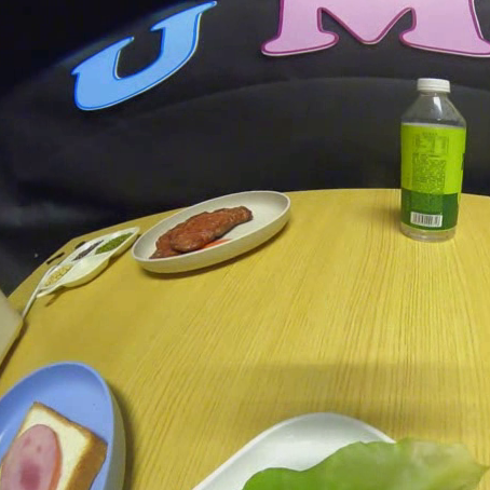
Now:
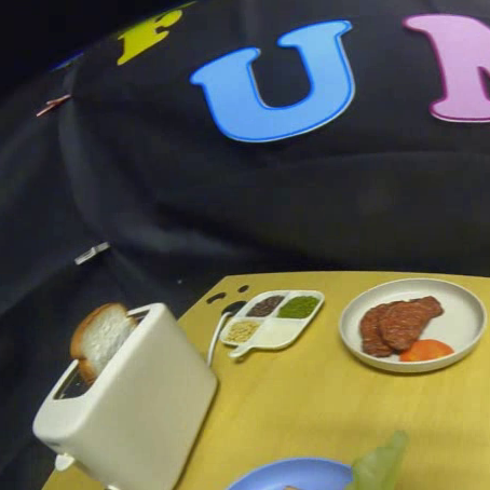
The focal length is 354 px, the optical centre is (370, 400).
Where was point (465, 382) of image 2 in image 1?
[253, 270]
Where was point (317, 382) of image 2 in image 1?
[105, 301]
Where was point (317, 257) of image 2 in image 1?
[150, 202]
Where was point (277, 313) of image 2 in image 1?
[93, 253]
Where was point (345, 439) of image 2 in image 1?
[109, 348]
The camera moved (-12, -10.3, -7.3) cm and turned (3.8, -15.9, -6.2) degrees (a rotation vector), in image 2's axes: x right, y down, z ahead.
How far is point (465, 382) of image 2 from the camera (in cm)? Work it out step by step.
Match in image 1: (253, 270)
Lens distortion: too large to triangulate
Depth by eye: about 40.4 cm
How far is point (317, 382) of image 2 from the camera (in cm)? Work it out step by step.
Match in image 1: (105, 301)
Lens distortion: too large to triangulate
Depth by eye: about 44.7 cm
